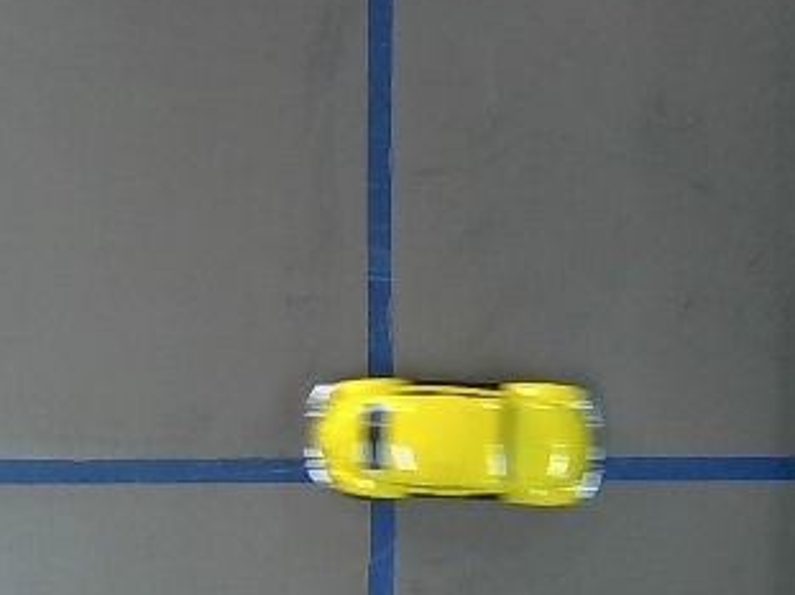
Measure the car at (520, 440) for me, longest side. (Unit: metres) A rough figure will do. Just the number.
0.11
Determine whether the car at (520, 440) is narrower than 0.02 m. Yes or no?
no
